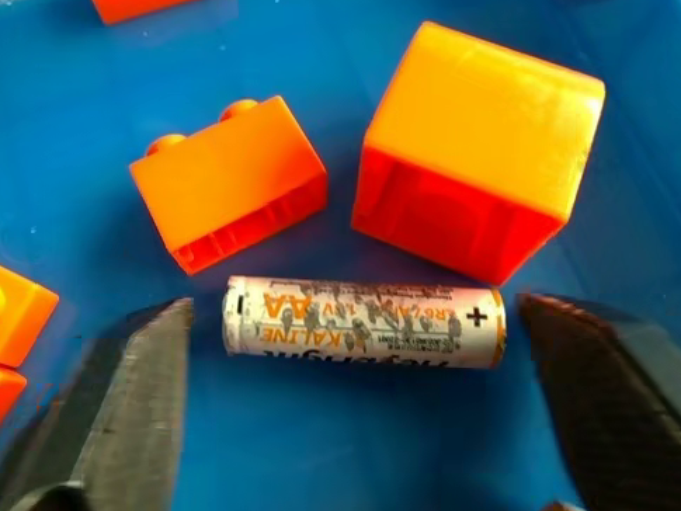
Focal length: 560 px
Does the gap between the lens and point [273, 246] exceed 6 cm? Yes
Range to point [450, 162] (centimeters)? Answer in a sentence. The z-distance from the camera to point [450, 162] is 8.5 cm.
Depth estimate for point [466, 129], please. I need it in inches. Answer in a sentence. In camera coordinates, point [466, 129] has a depth of 3.4 in.
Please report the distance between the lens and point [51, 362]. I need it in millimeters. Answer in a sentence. The range from the camera to point [51, 362] is 100 mm.
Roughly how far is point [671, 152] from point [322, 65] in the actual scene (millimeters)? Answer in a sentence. Going straight from point [671, 152] to point [322, 65] covers 76 mm.
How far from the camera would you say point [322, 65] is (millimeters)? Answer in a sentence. In camera coordinates, point [322, 65] has a depth of 125 mm.
